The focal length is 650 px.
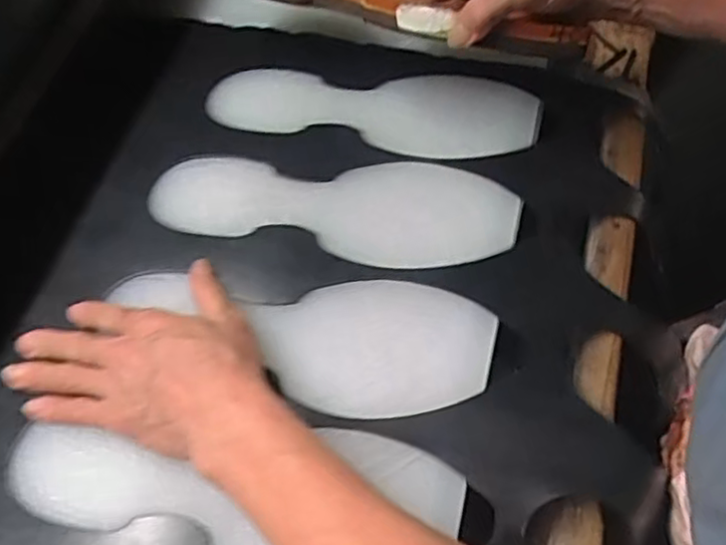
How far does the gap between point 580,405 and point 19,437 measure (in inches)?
14.29

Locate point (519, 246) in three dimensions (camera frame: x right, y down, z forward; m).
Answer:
(0.113, -0.019, 0.482)

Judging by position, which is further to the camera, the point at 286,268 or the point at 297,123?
the point at 297,123

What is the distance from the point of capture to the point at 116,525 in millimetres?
383

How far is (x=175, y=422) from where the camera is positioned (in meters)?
0.377

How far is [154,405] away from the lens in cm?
38.4

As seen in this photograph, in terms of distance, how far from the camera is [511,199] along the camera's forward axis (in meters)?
0.501

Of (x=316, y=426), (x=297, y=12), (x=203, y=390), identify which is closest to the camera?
(x=203, y=390)

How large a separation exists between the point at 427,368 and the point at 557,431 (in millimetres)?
89

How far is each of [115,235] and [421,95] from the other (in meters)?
0.273

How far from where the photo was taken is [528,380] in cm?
43.5

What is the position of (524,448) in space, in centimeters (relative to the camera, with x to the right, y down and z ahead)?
(9.8, 10.8, 40.2)

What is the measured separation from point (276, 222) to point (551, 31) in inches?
9.45

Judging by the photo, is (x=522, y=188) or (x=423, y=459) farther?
(x=522, y=188)

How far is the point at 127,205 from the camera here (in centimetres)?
50.8

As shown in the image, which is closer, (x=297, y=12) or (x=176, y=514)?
(x=176, y=514)

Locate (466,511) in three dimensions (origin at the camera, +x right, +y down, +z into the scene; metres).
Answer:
(0.060, 0.140, 0.384)

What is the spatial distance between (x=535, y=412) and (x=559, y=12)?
0.901 feet

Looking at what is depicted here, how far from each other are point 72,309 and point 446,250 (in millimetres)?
268

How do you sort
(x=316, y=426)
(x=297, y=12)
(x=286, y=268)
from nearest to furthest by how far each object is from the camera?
1. (x=316, y=426)
2. (x=286, y=268)
3. (x=297, y=12)

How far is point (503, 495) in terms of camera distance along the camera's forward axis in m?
0.388

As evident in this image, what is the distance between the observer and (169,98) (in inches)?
22.48

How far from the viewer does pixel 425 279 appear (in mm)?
462
